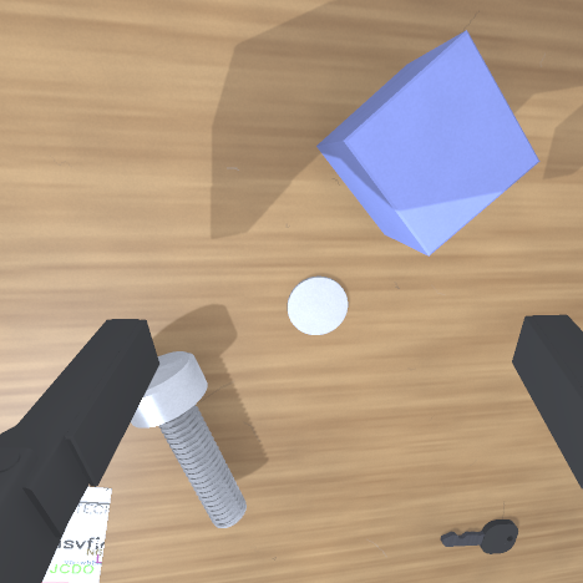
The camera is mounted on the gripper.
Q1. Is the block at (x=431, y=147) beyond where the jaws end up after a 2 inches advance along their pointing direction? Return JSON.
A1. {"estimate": false}

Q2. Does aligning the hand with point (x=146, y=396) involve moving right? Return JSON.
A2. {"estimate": false}

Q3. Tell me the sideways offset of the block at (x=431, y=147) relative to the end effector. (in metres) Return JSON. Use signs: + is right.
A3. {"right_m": 0.028}

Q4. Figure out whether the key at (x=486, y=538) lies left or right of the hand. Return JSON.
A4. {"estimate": "right"}

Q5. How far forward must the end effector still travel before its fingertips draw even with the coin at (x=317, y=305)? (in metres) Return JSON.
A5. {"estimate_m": 0.051}

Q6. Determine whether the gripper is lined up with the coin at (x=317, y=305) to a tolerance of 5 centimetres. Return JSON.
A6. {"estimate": true}

